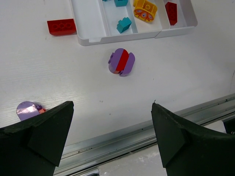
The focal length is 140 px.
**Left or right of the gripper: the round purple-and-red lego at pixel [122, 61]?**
Confirmed: right.

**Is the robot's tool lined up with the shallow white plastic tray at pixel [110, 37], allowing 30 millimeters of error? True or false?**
false

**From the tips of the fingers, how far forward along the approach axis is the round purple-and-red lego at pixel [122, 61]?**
About 207 millimeters along the axis.

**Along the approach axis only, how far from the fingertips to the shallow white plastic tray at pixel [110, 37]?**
258 millimeters along the approach axis.

